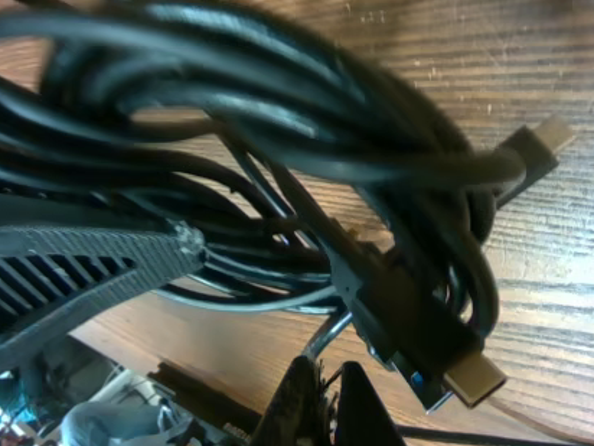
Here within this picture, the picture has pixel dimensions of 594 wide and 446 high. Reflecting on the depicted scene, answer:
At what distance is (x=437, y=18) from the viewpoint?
13.9cm

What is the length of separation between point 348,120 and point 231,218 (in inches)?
2.42

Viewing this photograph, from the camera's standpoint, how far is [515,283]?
16.9 cm

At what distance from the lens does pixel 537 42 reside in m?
0.124

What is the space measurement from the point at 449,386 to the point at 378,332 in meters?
0.017

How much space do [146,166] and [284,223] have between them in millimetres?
45

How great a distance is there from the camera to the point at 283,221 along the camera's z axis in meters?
0.128

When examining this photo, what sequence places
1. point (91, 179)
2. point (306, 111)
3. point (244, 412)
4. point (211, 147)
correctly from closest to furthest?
1. point (306, 111)
2. point (91, 179)
3. point (211, 147)
4. point (244, 412)

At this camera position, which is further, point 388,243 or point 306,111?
point 388,243

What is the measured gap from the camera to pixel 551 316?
16.6 cm

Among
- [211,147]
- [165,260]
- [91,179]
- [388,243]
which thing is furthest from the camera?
[211,147]

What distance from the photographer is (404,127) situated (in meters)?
0.062

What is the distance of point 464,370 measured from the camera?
0.246ft

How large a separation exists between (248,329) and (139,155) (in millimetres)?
254

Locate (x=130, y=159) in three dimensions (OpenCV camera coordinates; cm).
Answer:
(-3.1, -1.2, 9.0)

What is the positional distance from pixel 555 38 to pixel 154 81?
4.29 inches

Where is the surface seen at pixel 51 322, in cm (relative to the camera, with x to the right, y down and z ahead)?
(-6.2, 2.5, 12.5)

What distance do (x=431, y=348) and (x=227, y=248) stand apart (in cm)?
6.1

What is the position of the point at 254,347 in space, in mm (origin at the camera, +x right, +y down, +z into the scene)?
(-29, 88, 338)

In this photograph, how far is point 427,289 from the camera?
84 mm

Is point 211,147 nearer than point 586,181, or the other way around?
point 586,181

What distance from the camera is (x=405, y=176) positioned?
0.204 feet

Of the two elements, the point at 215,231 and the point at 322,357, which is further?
the point at 322,357
